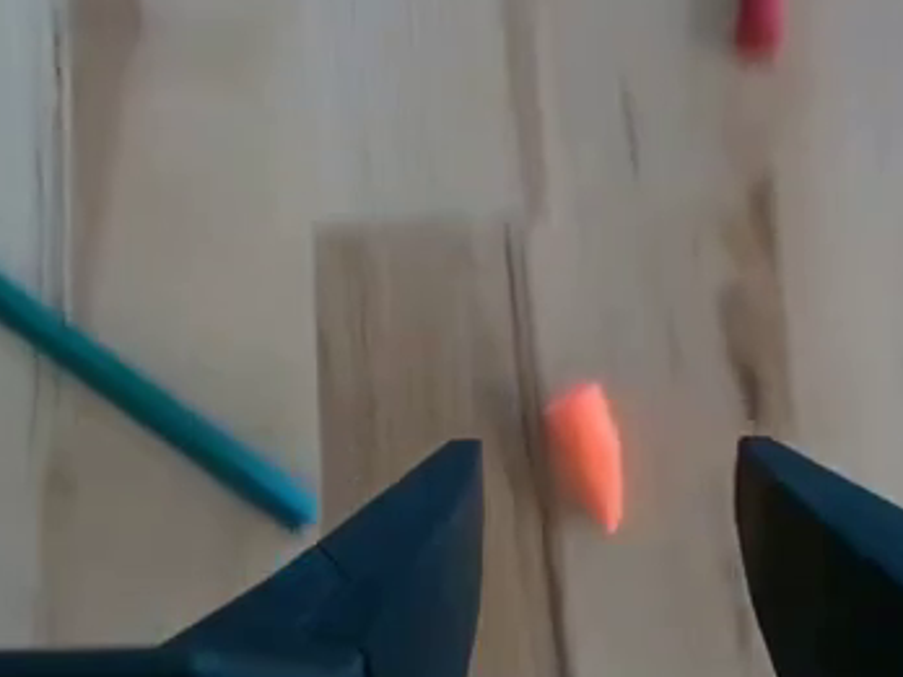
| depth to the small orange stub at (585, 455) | 15.3 cm |
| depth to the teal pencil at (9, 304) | 15.0 cm |
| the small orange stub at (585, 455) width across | 1.2 cm |
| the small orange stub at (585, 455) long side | 2.6 cm |
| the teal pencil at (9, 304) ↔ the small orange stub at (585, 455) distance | 10.7 cm |
